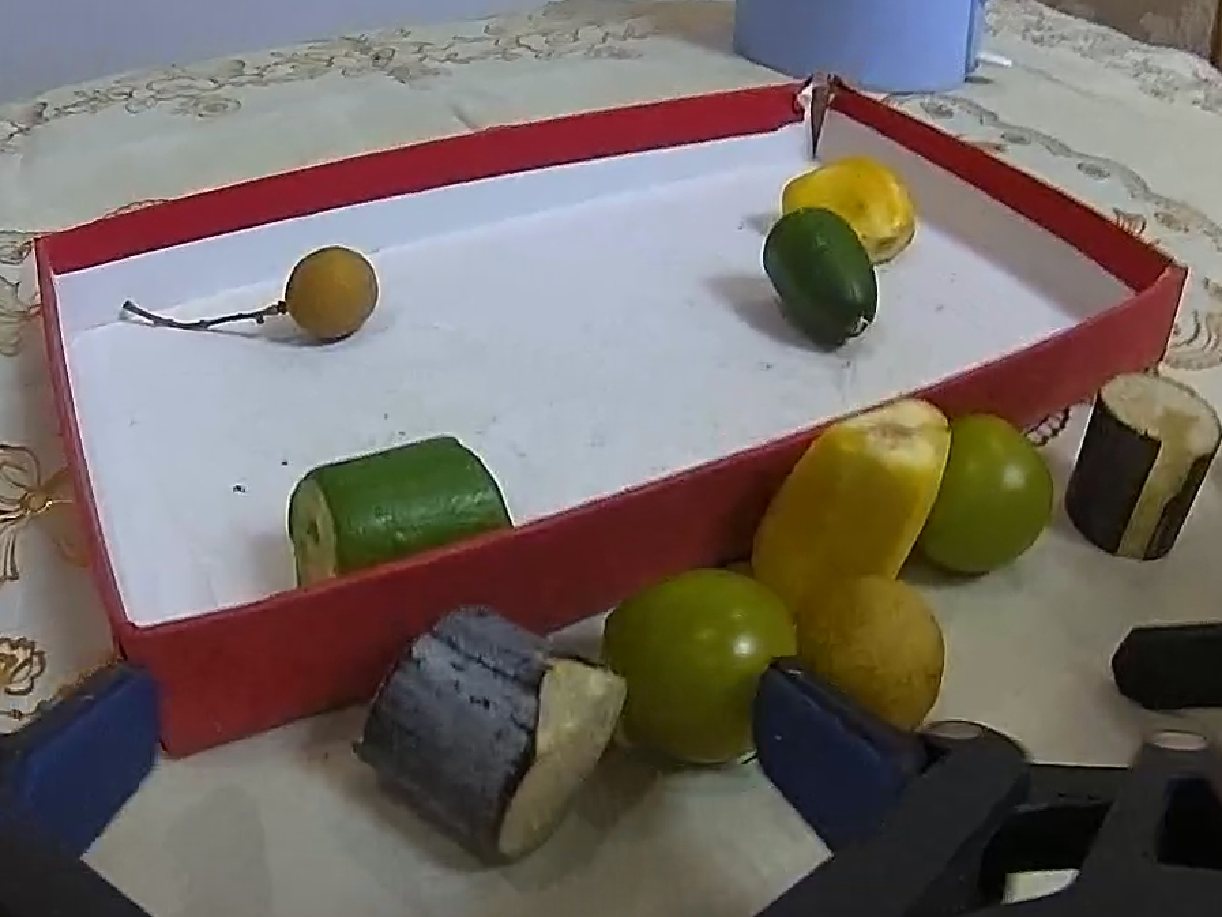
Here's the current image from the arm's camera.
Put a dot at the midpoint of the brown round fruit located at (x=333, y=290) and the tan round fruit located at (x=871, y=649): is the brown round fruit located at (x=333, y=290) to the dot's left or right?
Left.
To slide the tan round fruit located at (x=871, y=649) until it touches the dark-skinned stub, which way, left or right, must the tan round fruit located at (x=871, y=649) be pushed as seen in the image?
Left.
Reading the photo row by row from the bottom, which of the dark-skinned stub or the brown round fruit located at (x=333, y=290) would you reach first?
The dark-skinned stub.
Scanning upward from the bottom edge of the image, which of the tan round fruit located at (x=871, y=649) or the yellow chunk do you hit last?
The yellow chunk.
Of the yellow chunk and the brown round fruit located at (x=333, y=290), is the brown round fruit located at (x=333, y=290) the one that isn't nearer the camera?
Yes.
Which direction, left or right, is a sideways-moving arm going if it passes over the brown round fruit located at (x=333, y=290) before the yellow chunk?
Right.
